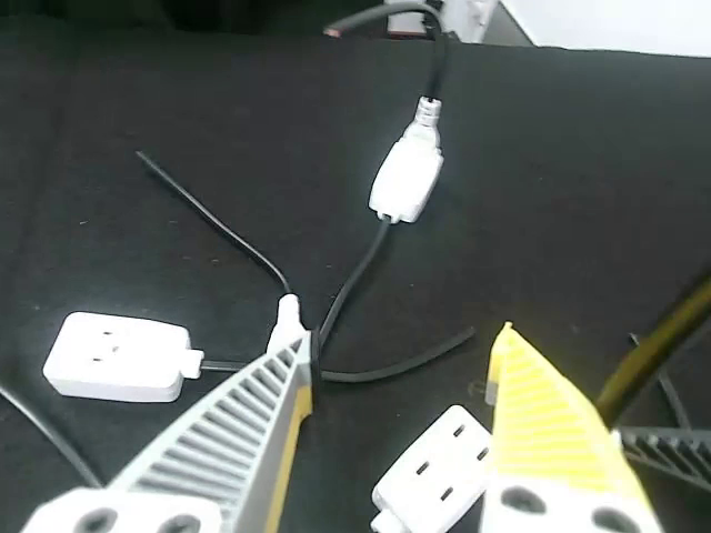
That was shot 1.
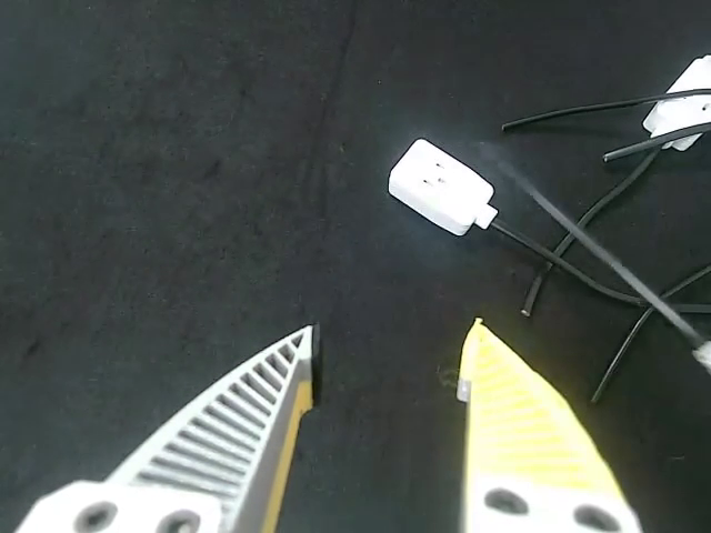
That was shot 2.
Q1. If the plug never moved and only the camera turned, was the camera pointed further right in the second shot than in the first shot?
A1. No

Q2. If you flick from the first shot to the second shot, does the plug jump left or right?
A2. Right

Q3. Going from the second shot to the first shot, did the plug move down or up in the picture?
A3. Down

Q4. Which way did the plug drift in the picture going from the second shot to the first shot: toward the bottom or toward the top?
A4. Toward the bottom

